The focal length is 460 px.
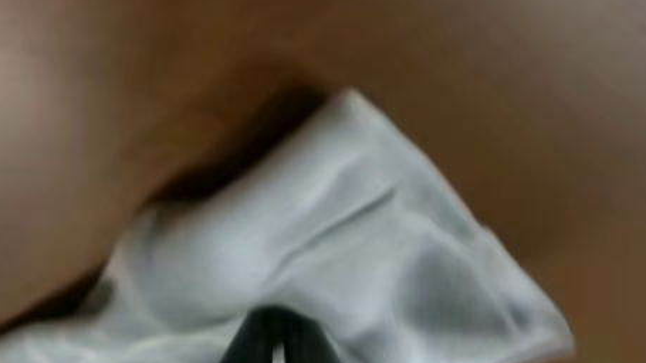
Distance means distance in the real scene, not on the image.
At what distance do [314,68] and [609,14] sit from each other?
45 millimetres

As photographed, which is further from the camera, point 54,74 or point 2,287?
point 2,287

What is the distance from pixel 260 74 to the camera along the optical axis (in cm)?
6.6

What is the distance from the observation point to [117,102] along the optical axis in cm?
6.2

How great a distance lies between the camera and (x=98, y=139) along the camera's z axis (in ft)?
0.214

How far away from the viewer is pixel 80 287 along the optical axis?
0.274ft

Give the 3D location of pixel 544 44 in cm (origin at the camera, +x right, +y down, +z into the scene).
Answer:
(3.4, -2.1, 7.1)

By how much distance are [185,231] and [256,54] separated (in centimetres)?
3.2

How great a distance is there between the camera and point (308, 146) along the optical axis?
73 mm

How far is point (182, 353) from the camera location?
94 mm

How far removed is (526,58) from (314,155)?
36mm

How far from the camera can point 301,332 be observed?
7.9cm

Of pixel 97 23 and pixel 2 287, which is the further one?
pixel 2 287

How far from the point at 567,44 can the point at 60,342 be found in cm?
10.2

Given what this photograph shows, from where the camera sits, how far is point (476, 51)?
7.0cm

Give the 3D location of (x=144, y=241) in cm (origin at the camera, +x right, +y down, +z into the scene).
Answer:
(-3.0, 1.0, 7.7)

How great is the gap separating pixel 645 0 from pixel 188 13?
6.7cm

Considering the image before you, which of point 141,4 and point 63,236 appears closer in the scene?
point 141,4

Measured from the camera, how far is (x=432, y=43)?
68 mm

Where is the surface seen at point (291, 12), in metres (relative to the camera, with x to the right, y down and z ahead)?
(-0.004, -0.023, 0.060)

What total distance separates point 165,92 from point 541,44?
5.7 centimetres
